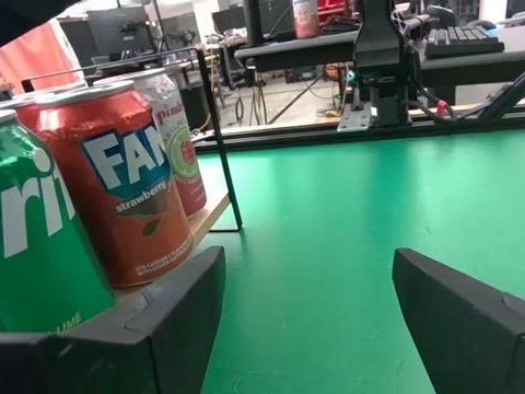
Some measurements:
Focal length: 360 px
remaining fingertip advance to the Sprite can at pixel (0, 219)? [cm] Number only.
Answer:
2.6
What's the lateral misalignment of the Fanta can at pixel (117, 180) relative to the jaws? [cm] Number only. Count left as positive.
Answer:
+10.1
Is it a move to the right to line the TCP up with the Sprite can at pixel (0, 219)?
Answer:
no
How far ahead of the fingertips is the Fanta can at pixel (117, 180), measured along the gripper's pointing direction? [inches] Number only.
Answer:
3.7
